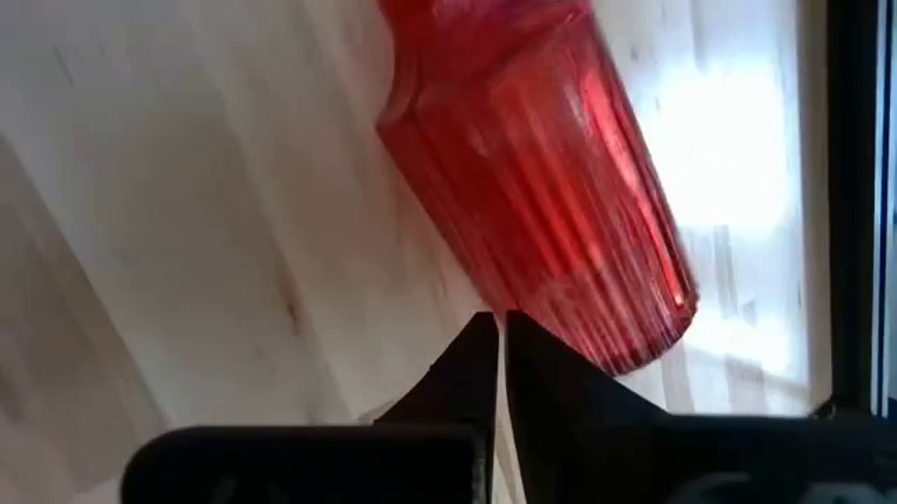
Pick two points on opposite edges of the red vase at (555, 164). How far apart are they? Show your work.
Real size ≈ 6.1 cm
Opposite edges: (431, 216), (638, 130)
Size in the image = √((638 − 431)² + (216 − 130)²) = 224 px
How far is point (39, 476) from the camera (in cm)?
11.1
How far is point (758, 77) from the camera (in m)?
0.206
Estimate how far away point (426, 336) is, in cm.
15.3
